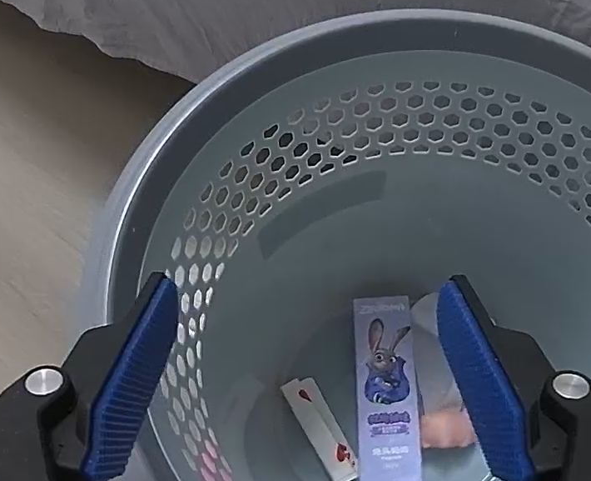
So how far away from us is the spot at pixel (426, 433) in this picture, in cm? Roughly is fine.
I'd say 35 cm.

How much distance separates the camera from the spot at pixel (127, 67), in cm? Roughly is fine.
The camera is 86 cm from the spot at pixel (127, 67).

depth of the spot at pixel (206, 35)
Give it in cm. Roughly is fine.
47 cm from the camera.

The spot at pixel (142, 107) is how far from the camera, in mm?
About 810 mm.

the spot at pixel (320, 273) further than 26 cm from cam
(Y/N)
Y

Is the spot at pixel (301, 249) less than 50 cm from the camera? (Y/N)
Y

